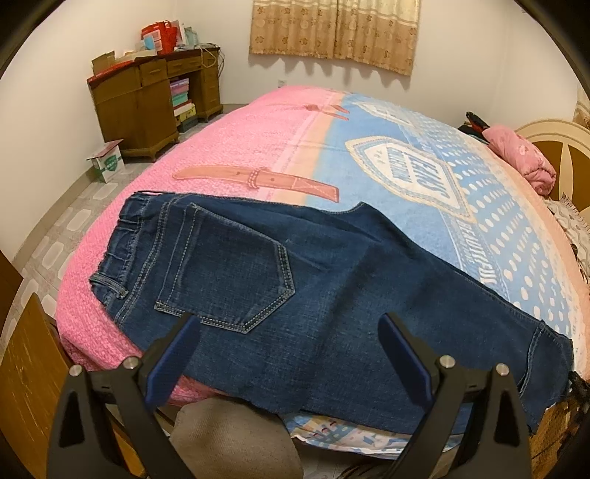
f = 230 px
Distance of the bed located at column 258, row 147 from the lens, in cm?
37.8
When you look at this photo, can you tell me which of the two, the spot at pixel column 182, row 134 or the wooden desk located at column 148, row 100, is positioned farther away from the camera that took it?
spot at pixel column 182, row 134
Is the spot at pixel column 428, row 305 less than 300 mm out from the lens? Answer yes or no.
yes
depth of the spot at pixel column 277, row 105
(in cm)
58.9
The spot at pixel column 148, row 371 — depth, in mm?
59
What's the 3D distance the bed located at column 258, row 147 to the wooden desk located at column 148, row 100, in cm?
127.3
